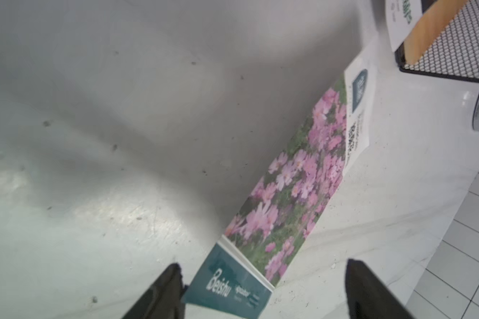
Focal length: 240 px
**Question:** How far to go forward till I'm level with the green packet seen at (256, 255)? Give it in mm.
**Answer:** 38 millimetres

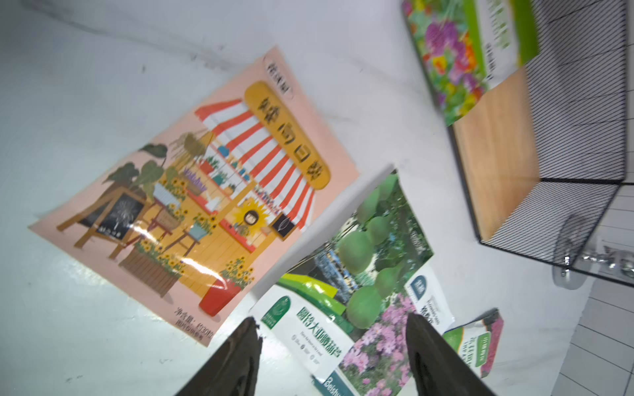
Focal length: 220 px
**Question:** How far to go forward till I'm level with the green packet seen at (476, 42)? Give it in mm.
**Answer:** 194 millimetres

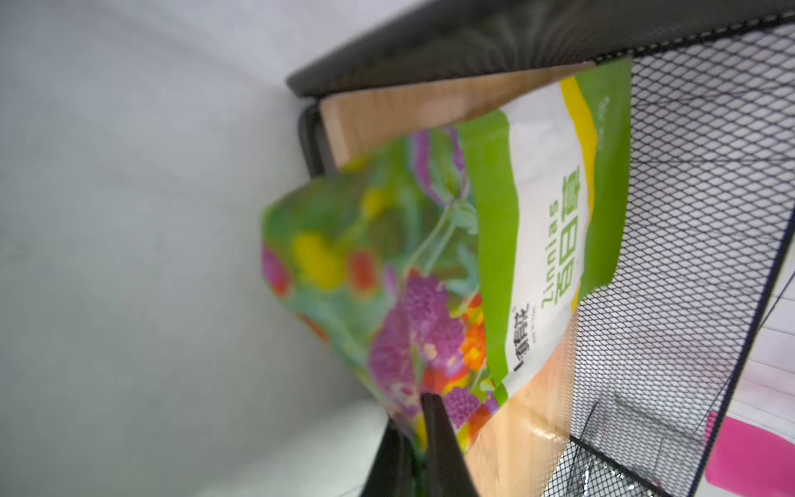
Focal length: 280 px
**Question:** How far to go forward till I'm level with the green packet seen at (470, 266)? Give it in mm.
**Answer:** 21 millimetres

